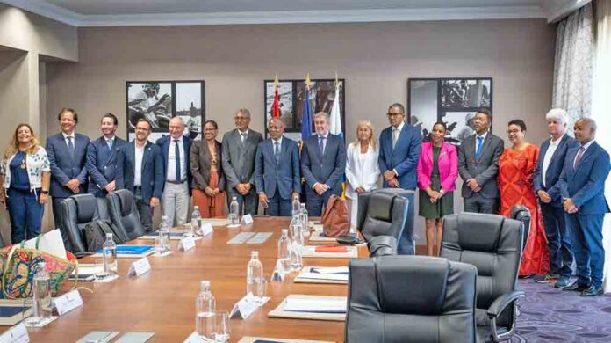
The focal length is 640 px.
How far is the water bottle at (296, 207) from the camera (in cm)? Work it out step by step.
Edges: (296, 195), (295, 216)
Actual span ≈ 18.3 cm
Apparent span = √((296 − 295)² + (216 − 195)²) = 21 px
Distance from the camera = focal length × actual span ÷ apparent span = 640 × 18.3 ÷ 21 = 557.7 cm
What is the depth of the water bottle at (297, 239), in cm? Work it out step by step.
Edges: (297, 216), (295, 269)
Actual span ≈ 29.8 cm
Apparent span = √((297 − 295)² + (269 − 216)²) = 53 px
Distance from the camera = focal length × actual span ÷ apparent span = 640 × 29.8 ÷ 53 = 359.8 cm
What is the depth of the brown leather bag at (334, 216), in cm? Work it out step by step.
Edges: (335, 194), (335, 237)
Actual span ≈ 29.1 cm
Apparent span = 237 − 194 = 43 px
Distance from the camera = focal length × actual span ÷ apparent span = 640 × 29.1 ÷ 43 = 433.1 cm
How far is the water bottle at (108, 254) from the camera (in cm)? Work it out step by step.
Edges: (108, 232), (110, 276)
Actual span ≈ 21.5 cm
Apparent span = √((110 − 108)² + (276 − 232)²) = 44 px
Distance from the camera = focal length × actual span ÷ apparent span = 640 × 21.5 ÷ 44 = 312.7 cm
